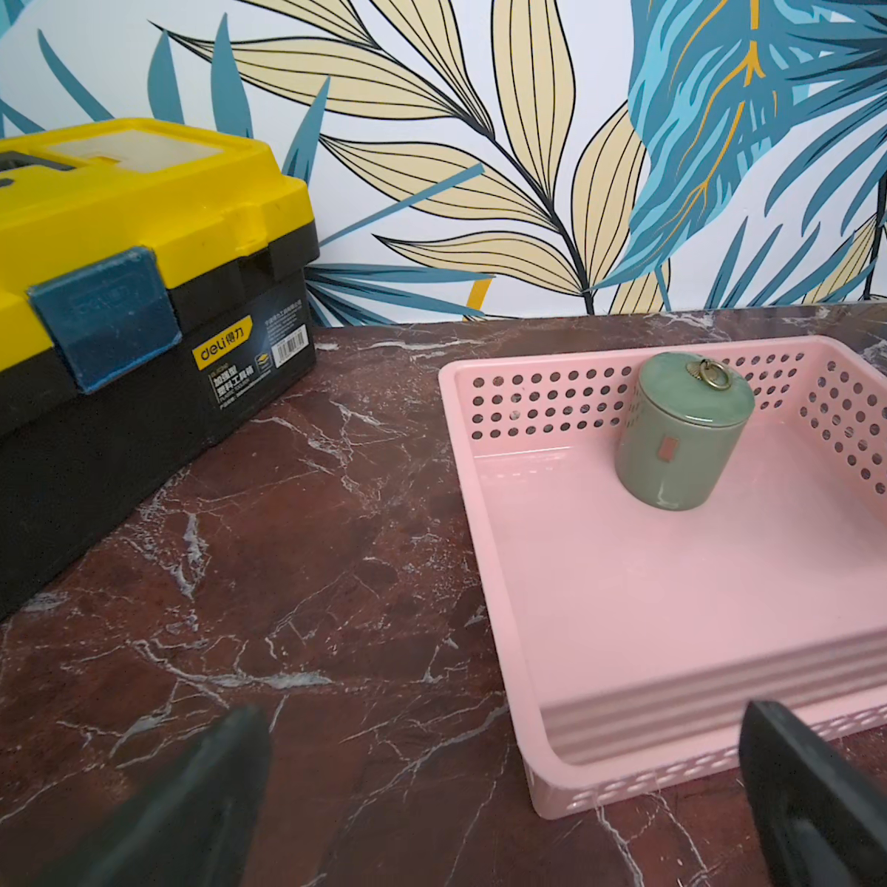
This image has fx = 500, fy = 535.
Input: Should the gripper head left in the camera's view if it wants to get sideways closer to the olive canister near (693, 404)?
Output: no
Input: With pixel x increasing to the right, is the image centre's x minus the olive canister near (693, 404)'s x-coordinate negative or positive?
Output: negative
